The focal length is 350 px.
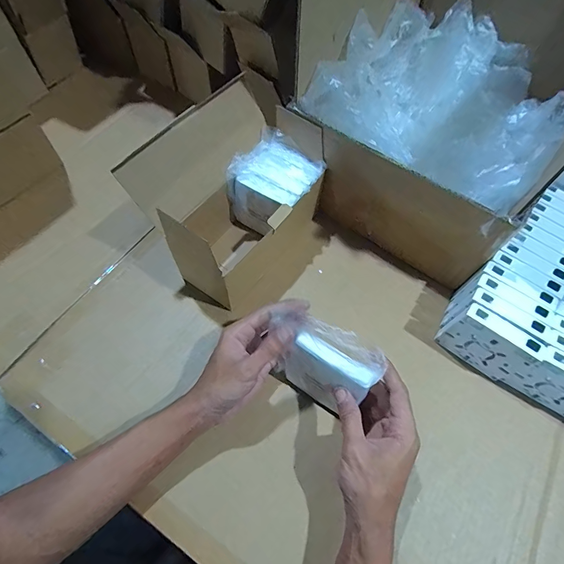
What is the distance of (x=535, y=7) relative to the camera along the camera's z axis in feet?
1.765

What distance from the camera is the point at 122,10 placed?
612mm

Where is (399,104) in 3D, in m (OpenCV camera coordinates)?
(0.168, -0.253, 0.506)

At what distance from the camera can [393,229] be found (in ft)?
1.621

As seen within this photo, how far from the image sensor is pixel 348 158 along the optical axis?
1.482 ft

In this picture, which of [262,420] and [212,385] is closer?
[212,385]

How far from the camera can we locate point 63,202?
59.0 centimetres

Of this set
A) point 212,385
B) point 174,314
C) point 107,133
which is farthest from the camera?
point 107,133

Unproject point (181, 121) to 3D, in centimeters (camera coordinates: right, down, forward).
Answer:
(-11.3, -18.2, 40.1)

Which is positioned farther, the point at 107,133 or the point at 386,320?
the point at 107,133

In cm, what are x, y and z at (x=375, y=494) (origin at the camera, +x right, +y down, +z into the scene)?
(8.2, 18.6, 30.9)

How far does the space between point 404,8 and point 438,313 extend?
43.0 cm

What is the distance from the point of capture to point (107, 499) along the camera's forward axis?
12.89 inches

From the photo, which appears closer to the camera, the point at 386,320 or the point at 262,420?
the point at 262,420

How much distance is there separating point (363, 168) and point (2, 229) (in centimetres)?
54.2

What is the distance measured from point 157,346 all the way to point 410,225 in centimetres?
36.9

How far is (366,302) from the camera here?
1.613ft

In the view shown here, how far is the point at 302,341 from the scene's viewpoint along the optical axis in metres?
0.368

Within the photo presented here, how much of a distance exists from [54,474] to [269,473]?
210 millimetres

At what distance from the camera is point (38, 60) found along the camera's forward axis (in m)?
0.650

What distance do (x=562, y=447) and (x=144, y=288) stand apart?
0.554m

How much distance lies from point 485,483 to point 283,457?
0.749 feet

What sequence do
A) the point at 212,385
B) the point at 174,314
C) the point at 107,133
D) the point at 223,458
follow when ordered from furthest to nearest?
1. the point at 107,133
2. the point at 174,314
3. the point at 223,458
4. the point at 212,385
